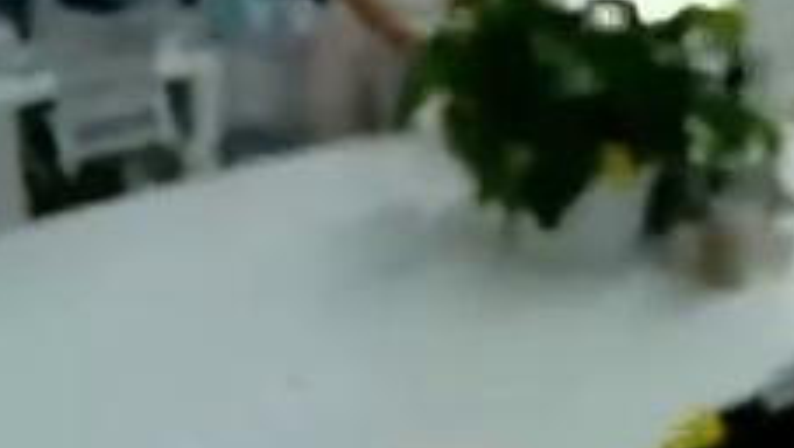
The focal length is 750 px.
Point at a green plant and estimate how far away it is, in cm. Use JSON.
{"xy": [561, 96], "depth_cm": 62.6}
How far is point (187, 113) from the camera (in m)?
2.618
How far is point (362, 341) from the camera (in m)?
0.591
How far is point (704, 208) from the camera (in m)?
0.733
